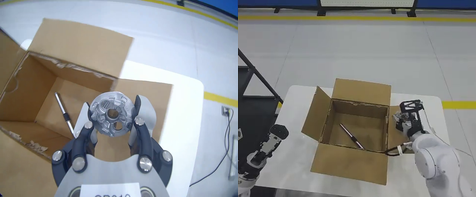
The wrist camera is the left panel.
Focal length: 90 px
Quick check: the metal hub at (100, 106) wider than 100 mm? no
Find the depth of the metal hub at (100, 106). 4.5 in
